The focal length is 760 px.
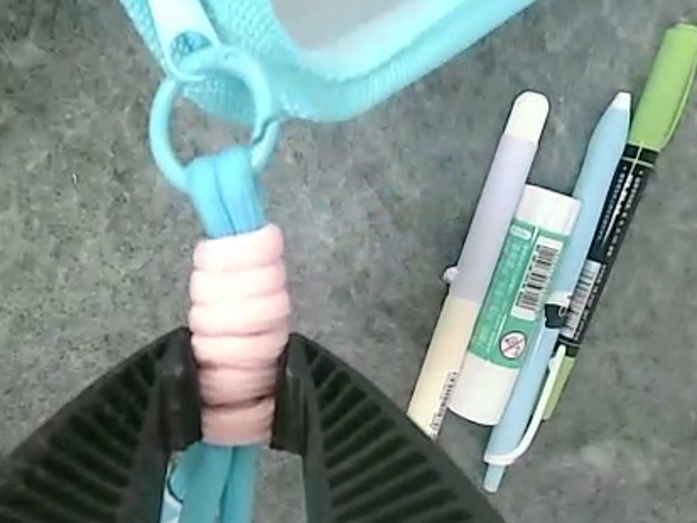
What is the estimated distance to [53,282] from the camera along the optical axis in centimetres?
24.5

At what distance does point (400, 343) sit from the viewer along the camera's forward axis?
0.270m

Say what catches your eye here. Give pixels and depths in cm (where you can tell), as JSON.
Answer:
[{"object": "glue stick", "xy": [515, 304], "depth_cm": 25.7}, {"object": "zip pull ring", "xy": [213, 107]}, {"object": "pink-wrapped zip cord", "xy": [237, 323]}]

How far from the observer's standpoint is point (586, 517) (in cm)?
29.9

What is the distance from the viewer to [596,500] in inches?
11.74

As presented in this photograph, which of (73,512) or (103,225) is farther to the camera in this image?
(103,225)

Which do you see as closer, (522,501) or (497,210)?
(497,210)

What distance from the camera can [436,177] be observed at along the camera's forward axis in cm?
25.9

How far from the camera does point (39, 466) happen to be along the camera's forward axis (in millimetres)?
94

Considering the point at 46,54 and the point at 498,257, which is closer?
the point at 46,54

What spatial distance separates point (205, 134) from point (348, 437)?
157 mm

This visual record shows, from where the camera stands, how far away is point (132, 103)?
0.773 feet

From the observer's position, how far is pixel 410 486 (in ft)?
0.322

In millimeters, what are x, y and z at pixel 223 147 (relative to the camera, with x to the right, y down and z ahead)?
(-41, -37, 244)

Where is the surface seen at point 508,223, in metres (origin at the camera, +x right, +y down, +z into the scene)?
(0.053, -0.013, 0.257)

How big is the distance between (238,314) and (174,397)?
0.018 meters

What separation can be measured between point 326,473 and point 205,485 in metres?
0.040

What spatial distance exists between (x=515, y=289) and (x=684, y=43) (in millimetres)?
98
